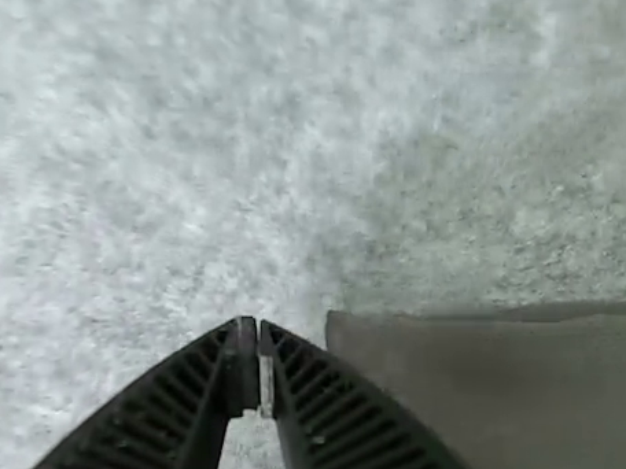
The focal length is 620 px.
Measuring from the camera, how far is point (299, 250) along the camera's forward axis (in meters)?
0.151

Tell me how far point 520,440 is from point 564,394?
0.015m

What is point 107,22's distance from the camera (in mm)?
139

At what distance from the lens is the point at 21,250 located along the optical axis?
148mm

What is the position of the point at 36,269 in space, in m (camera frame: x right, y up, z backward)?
(-0.067, -0.009, -0.149)

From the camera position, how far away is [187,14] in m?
0.139

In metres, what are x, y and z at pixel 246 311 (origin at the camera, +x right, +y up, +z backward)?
(-0.016, -0.019, -0.152)

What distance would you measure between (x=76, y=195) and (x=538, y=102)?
108mm

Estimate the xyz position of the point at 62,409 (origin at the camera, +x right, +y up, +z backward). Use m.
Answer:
(-0.063, -0.044, -0.156)

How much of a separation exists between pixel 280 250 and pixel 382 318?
0.096 ft

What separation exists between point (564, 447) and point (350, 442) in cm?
7.8

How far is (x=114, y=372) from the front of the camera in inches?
6.07

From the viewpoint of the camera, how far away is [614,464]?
148 mm

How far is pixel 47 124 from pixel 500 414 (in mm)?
124

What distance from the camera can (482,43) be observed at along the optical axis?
138 mm

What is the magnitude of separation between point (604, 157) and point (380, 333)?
6.4cm

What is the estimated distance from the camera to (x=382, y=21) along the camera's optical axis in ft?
0.461

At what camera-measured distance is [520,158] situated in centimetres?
14.3
